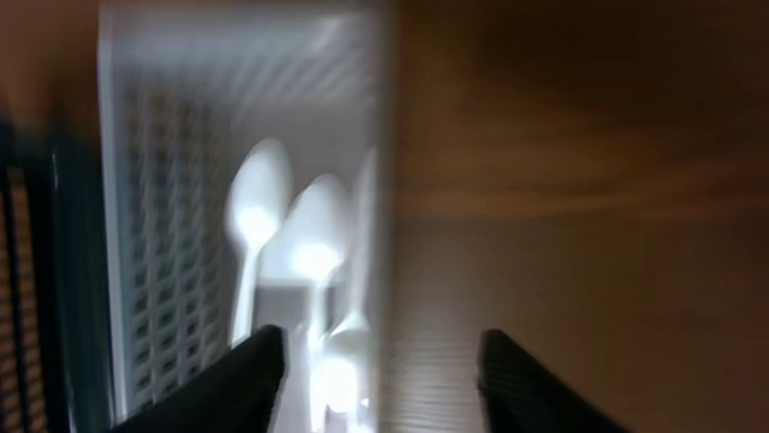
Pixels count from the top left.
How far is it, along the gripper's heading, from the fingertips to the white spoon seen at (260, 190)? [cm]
About 17.9 centimetres.
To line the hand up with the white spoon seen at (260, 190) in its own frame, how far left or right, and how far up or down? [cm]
It's 8.4 centimetres to the left and 2.5 centimetres down in the gripper's frame.
